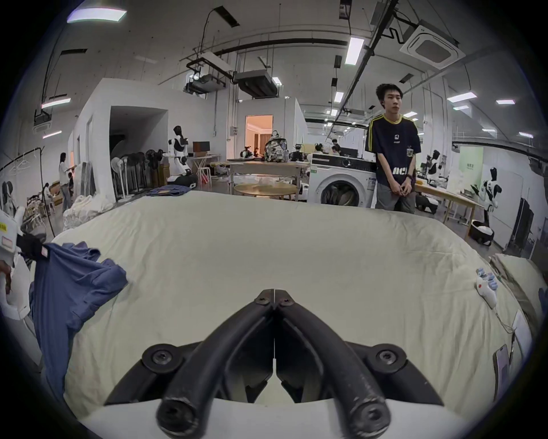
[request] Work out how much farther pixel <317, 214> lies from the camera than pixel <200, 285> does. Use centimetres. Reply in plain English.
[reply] The distance from the camera to pixel <317, 214> exceeds that to pixel <200, 285> by 41.6 centimetres.
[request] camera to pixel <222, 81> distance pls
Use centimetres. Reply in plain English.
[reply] The scene depth at pixel <222, 81> is 424.4 centimetres.
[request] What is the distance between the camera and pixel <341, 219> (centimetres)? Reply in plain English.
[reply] Pixel <341, 219> sits 67.8 centimetres from the camera.
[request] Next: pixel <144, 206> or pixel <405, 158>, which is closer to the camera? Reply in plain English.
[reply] In this photo, of pixel <144, 206> and pixel <405, 158>, the one closer to the camera is pixel <144, 206>.
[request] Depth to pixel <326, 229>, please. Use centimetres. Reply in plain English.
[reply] The distance from the camera to pixel <326, 229> is 58.3 centimetres.
